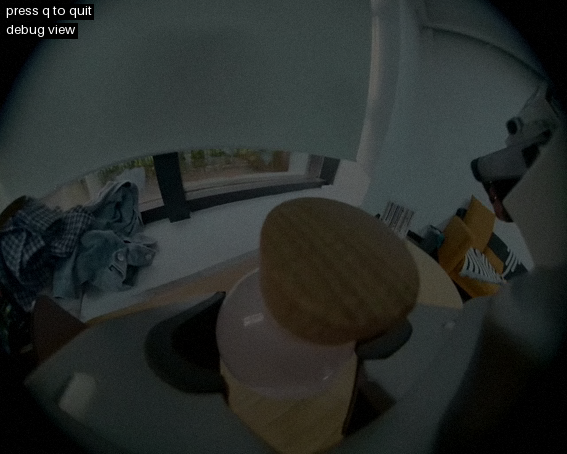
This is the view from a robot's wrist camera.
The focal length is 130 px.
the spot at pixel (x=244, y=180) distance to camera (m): 0.67
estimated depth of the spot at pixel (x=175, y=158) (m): 0.31
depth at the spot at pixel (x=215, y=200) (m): 0.52
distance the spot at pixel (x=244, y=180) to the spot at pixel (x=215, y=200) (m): 0.22
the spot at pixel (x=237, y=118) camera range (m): 0.32
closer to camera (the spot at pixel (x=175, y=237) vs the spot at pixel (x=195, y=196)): spot at pixel (x=175, y=237)
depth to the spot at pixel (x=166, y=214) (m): 0.40
